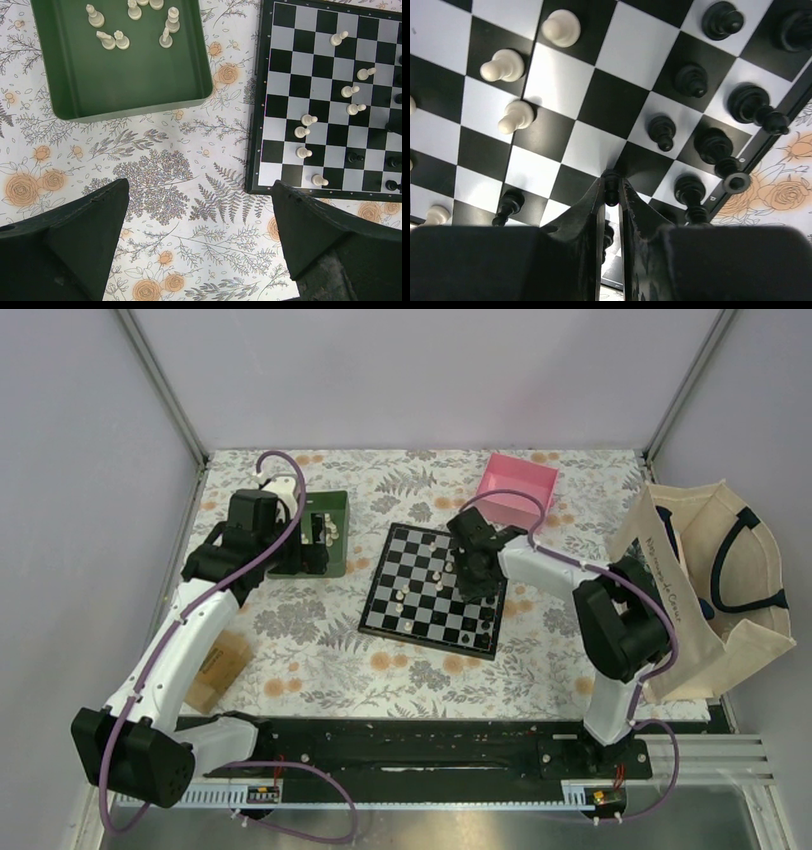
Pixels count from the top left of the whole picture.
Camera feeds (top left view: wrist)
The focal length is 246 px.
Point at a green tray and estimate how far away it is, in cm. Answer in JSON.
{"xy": [125, 81], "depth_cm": 33.1}
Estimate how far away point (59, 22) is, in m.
0.318
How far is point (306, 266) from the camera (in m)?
0.099
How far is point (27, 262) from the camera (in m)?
0.063
